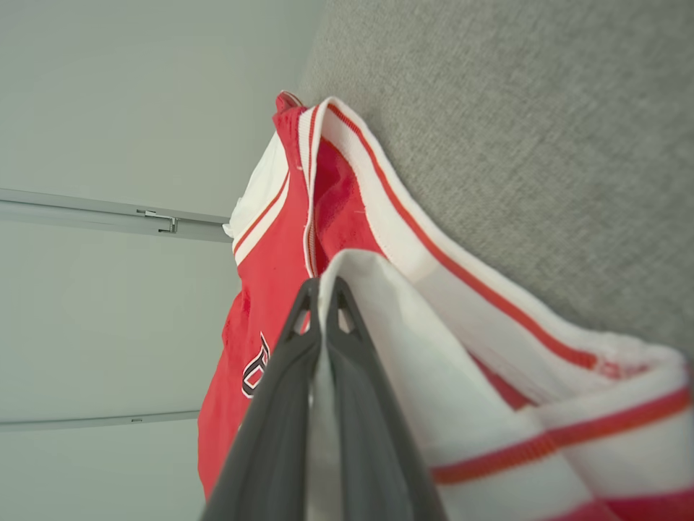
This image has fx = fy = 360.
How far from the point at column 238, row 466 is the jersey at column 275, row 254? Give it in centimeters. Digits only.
15.2
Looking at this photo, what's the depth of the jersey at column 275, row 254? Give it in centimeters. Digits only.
20.0
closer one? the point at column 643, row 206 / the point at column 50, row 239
point at column 643, row 206
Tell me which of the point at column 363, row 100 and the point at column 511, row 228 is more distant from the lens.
point at column 363, row 100
